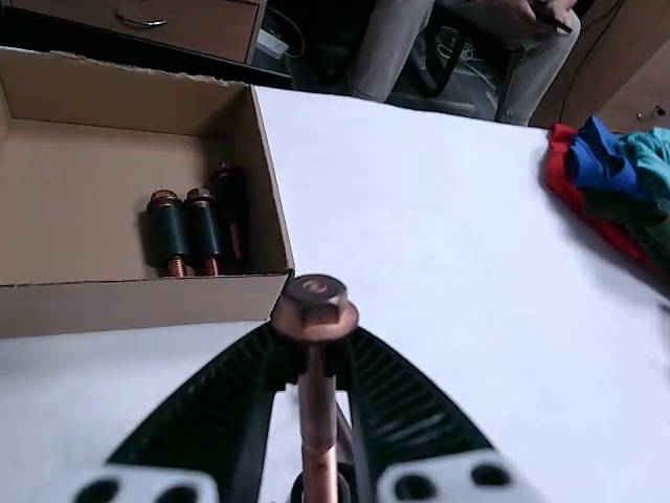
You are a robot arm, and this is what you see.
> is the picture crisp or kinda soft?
a bit soft and grainy
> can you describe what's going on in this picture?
a black gripper is holding a copper-colored bolt with a hex head over a white surface. to the left there's an open cardboard box with a few more bolts that have dark sleeves on them, and some red, blue and teal fabric is bunched up on the right. someone in light pants is sitting in the background.
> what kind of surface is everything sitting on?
a plain white tabletop
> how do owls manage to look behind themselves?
they can turn their heads really far around, up to about 270 degrees.
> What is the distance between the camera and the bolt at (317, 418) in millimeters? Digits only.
121
